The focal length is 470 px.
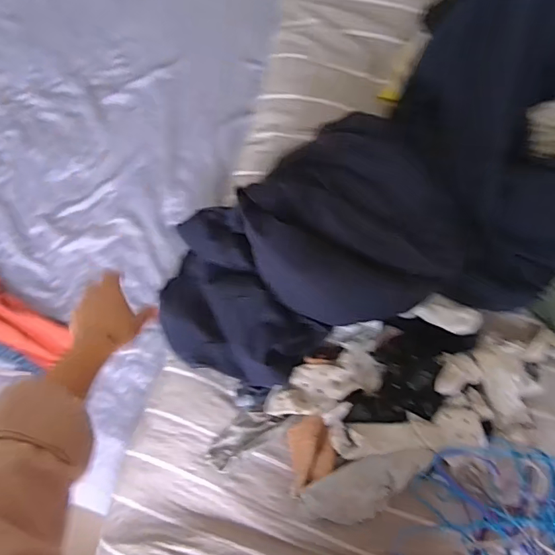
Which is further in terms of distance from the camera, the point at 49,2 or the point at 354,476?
the point at 49,2

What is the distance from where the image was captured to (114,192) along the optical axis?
92.2 cm

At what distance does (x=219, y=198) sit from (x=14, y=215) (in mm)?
381

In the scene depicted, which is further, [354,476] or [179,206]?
[179,206]

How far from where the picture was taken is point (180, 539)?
64.5 cm

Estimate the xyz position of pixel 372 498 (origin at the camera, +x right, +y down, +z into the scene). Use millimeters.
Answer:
(135, 314, 621)

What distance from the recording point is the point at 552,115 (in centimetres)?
73.2

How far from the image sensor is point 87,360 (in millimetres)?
441

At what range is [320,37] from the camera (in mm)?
894

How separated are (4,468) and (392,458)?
517 mm

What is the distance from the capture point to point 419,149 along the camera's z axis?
70.1 centimetres

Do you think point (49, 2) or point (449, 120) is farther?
point (49, 2)

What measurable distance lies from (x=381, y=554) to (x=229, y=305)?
1.390 ft

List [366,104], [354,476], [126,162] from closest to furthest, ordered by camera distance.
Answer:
[354,476]
[366,104]
[126,162]

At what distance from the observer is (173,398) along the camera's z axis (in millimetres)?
743

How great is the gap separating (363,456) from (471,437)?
160 millimetres

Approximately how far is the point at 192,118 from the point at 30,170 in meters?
0.321

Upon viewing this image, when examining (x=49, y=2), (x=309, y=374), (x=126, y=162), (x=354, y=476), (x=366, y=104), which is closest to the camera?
(x=354, y=476)

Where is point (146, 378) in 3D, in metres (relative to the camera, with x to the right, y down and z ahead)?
(-0.228, 0.180, 0.821)

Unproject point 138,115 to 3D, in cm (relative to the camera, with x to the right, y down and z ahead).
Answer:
(-25.7, -29.1, 97.4)

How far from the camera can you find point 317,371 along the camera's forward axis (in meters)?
0.703

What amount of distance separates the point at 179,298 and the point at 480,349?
0.466m

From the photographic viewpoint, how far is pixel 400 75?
843 mm
